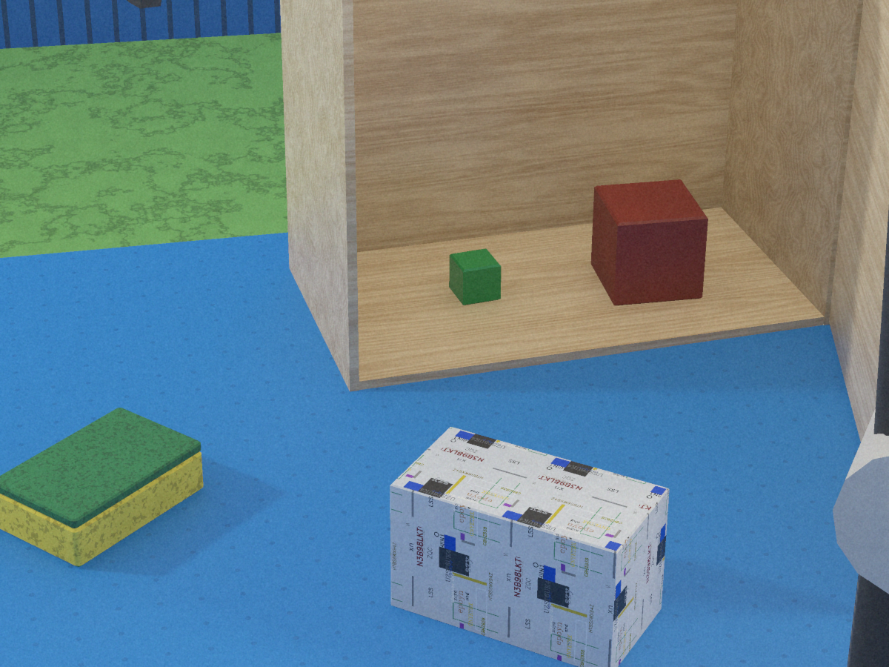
> Depth to the box located at (528, 548), please. Use feet. Format: JSON
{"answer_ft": 3}
> Find out if the sponge located at (99, 485) is farther than 7 feet from the camera
Format: JSON
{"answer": false}
> Point (703, 187) is how far from the camera (feet)? Format: JSON
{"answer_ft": 5}
